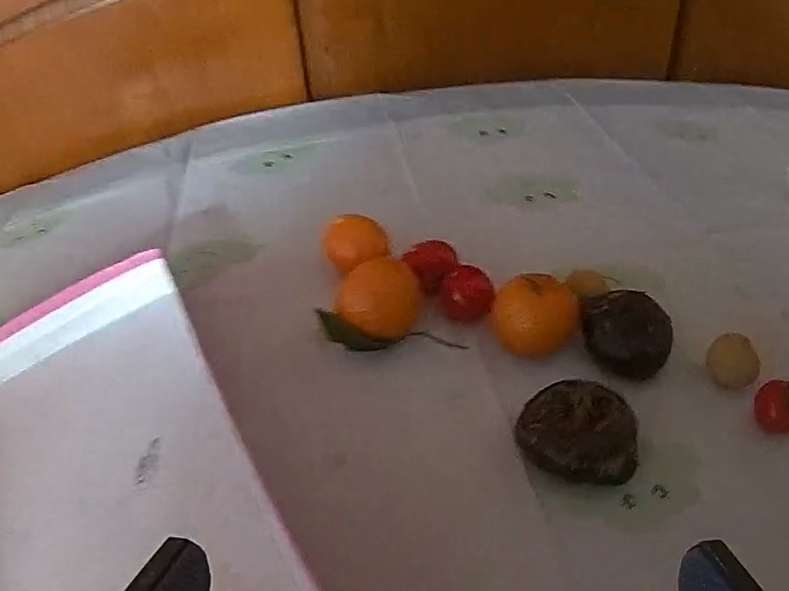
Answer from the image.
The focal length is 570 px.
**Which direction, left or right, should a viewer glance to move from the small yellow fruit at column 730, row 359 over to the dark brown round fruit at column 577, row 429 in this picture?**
left

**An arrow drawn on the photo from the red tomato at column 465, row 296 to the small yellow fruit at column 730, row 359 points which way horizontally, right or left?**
right

